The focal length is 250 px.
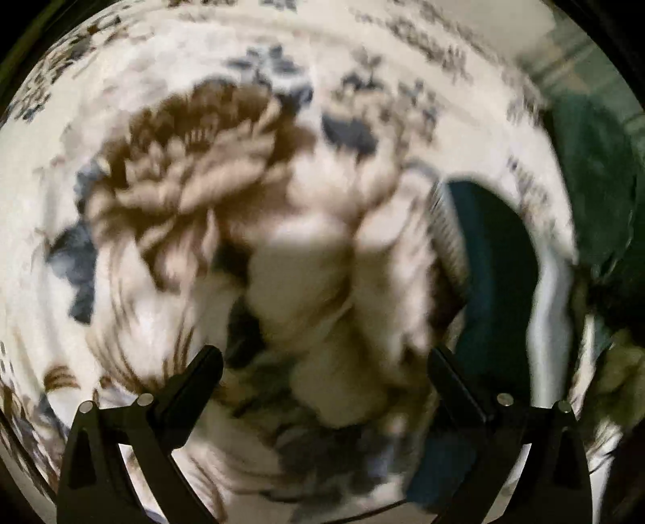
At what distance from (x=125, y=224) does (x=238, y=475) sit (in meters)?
0.20

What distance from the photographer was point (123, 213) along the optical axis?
13.5 cm

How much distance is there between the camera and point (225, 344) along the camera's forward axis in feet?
0.47

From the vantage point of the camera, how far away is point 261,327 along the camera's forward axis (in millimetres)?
150

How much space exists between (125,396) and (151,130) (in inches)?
8.03

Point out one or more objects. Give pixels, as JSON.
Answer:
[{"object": "garment", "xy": [491, 262]}, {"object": "blanket", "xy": [201, 181]}]

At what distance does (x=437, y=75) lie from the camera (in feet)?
0.84

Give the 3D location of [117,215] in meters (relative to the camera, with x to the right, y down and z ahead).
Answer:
(-0.151, -0.043, 0.133)

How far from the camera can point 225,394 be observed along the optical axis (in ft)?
0.45

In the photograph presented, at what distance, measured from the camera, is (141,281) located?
5.26 inches

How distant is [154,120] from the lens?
144 millimetres

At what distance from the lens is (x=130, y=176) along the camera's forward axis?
0.451 ft

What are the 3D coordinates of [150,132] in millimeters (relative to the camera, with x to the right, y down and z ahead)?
(-142, -118, 143)
